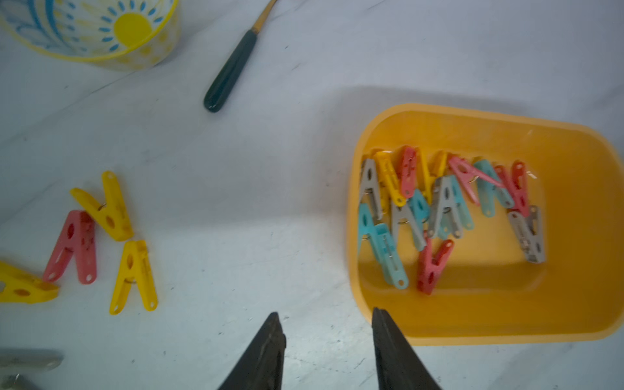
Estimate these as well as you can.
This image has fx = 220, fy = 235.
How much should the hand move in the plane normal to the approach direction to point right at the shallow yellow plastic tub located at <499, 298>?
Move 18.3cm to the right and 10.1cm down.
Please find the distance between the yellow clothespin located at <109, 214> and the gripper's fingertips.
The gap is 19.5cm.
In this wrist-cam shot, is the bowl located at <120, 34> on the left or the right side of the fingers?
Confirmed: left.
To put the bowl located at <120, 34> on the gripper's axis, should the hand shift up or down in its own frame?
Shift up.
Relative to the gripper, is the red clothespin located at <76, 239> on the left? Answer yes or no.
Yes
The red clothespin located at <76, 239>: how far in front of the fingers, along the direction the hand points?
7.8cm in the pointing direction.
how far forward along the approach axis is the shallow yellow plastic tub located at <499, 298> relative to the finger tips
Approximately 9.2cm.
